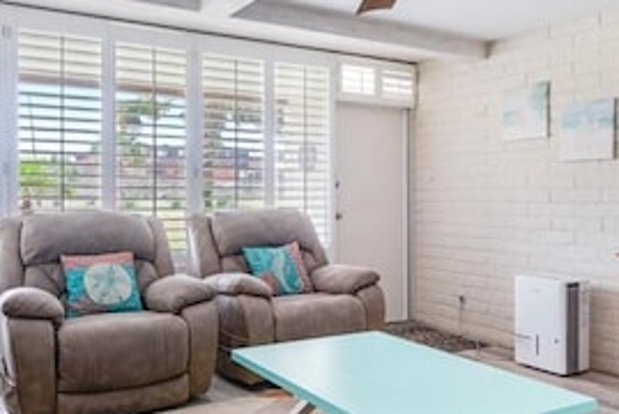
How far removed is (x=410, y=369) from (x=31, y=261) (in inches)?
89.4

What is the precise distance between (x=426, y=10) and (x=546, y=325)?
2193 mm

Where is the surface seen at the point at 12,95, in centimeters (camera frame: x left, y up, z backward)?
(179, 68, -422)

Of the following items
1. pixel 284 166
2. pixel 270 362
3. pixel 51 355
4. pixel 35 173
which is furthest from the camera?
pixel 284 166

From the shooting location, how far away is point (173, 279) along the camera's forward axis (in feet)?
12.7

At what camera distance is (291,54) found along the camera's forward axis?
17.3 ft

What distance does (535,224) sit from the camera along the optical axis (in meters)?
4.86

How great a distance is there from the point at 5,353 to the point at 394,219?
3456 mm

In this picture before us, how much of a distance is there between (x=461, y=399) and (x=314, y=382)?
52 cm

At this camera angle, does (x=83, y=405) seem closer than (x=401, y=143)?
Yes

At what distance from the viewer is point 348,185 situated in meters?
5.74

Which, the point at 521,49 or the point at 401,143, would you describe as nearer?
the point at 521,49

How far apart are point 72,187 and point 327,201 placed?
199 cm

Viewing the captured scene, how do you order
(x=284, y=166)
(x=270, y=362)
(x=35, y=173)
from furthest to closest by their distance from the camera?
(x=284, y=166) > (x=35, y=173) > (x=270, y=362)

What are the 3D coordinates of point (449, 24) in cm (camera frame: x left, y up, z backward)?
(-101, 131, -486)

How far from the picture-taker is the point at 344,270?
4493mm

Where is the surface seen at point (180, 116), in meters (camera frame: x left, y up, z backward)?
(0.89, 0.63, -4.79)

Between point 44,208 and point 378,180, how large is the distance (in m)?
2.76

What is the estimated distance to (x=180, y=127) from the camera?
4.79 m

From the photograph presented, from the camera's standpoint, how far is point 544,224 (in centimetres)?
478

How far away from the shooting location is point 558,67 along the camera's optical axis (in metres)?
4.67

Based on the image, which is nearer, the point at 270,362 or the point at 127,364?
the point at 270,362

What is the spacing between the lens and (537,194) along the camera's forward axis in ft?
15.8
